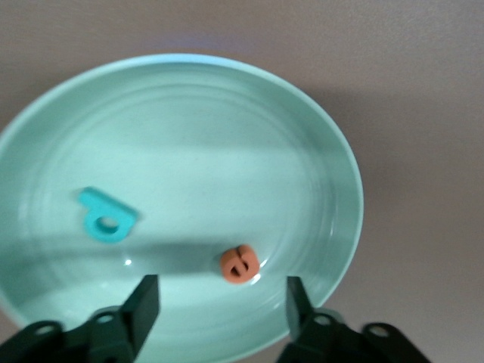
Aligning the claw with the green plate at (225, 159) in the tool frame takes 0.1 cm right and 7.2 cm up.
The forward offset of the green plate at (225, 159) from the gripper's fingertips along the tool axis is 0.8 cm.
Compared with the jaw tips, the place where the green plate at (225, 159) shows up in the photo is higher.
